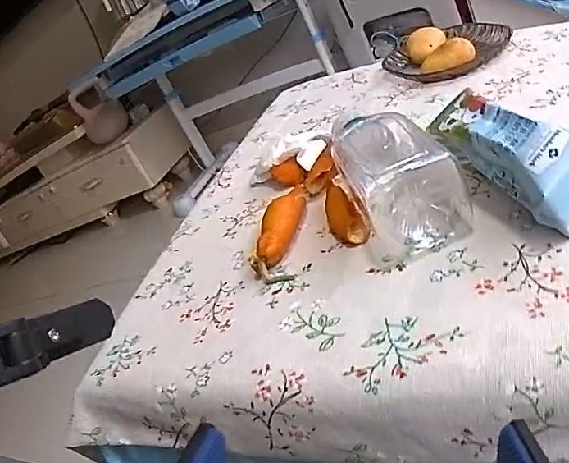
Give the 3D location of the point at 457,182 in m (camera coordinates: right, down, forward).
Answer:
(0.093, -0.028, 0.263)

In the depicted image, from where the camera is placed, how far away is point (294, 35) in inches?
63.20

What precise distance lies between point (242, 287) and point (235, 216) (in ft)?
0.36

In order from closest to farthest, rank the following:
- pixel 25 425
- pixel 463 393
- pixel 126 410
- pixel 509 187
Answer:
pixel 463 393 < pixel 509 187 < pixel 126 410 < pixel 25 425

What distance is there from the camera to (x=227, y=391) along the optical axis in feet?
0.85

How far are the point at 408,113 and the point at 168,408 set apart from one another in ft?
1.10

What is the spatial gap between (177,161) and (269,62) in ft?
1.62

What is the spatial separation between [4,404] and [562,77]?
1.63 m

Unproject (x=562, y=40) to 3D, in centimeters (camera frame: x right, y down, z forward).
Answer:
(29.2, -22.2, 46.5)

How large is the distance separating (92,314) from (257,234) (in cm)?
19.9

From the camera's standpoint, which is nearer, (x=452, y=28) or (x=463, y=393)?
(x=463, y=393)

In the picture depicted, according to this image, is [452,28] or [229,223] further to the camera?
[452,28]

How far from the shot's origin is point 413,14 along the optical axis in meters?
1.27

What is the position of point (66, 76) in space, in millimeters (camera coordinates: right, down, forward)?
(-994, -717, 2065)

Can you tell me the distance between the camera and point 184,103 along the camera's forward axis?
188.3 cm

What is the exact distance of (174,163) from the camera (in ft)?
6.07

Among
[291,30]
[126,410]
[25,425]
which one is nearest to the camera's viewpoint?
[126,410]

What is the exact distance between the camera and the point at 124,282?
1.51 meters

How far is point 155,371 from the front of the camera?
301 mm

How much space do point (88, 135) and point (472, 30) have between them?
154.9 cm

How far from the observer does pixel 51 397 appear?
122.8cm

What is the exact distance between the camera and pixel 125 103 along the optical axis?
1847 mm
